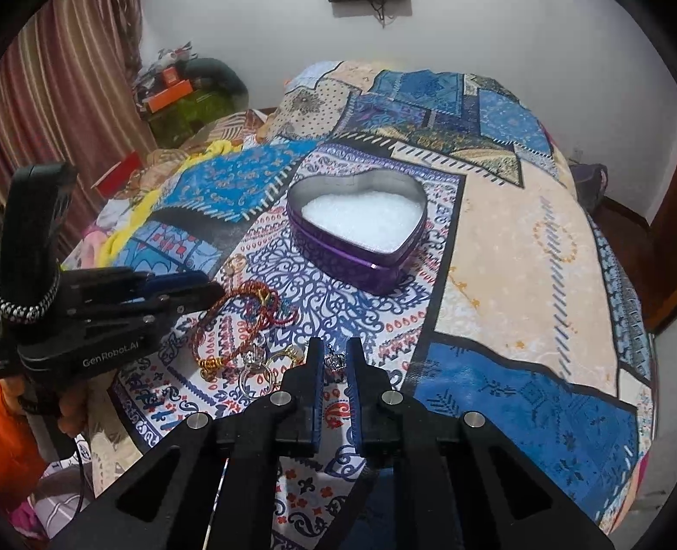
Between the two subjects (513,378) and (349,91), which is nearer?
(513,378)

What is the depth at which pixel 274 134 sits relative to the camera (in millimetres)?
588

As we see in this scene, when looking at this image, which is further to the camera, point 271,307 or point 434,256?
point 434,256

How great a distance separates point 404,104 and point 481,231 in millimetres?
539

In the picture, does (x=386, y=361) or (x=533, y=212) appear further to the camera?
(x=533, y=212)

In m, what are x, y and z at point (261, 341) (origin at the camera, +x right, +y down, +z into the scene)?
(-0.045, 0.039, 0.150)

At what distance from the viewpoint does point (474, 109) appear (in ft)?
1.743

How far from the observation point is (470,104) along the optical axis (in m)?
0.537

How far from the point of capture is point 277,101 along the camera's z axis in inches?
57.30

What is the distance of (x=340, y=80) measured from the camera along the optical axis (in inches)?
23.49

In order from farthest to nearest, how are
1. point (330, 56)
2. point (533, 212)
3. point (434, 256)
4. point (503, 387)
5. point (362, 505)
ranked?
point (330, 56)
point (533, 212)
point (434, 256)
point (503, 387)
point (362, 505)

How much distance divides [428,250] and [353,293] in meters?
0.069

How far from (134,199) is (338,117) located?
0.703 m

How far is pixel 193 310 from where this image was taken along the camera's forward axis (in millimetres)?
155

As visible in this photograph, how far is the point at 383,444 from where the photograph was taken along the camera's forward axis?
0.063m

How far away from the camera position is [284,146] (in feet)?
1.088

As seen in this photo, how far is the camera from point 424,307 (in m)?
0.148

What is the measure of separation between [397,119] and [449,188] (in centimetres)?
34.8

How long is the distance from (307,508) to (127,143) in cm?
207.9

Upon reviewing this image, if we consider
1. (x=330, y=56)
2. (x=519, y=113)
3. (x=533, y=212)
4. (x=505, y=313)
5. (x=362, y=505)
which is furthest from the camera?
(x=330, y=56)

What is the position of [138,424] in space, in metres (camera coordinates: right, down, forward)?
(-0.119, 0.089, 0.106)

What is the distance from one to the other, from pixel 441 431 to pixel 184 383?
0.465 ft

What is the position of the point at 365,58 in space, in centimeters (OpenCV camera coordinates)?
(15.7, -118.3, 109.8)
